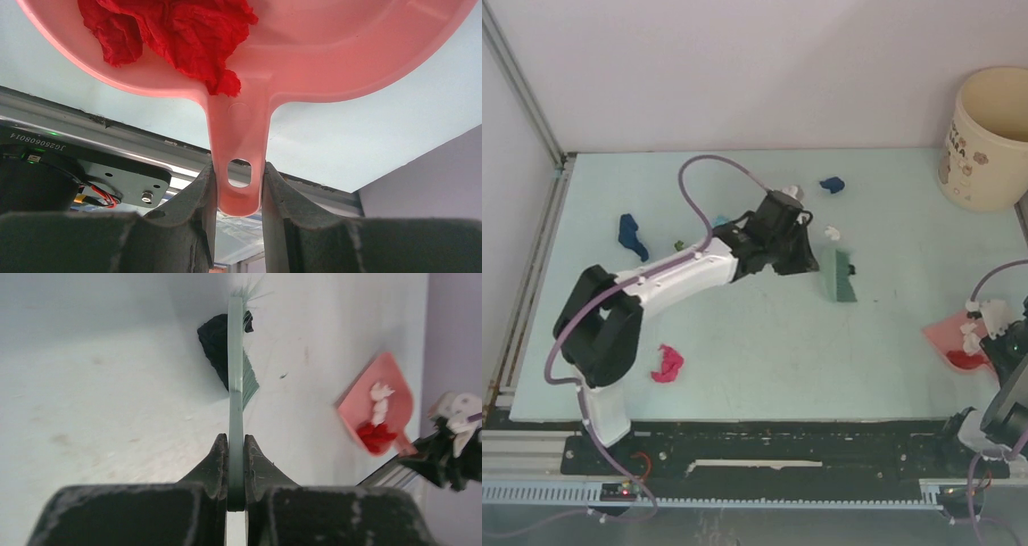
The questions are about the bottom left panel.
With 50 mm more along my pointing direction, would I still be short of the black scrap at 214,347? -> Yep.
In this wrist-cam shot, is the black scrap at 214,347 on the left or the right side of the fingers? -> left
